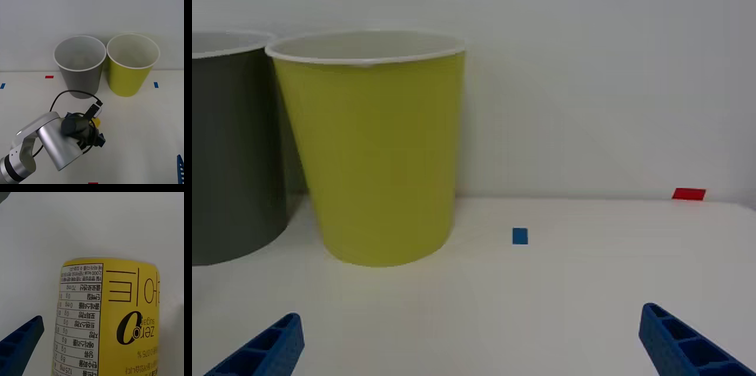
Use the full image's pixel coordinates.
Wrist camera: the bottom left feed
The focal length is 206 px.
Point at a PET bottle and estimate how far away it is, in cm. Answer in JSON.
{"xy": [108, 328], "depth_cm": 10.2}
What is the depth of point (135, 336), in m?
0.105
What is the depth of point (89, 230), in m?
0.174
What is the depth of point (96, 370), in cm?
9.8
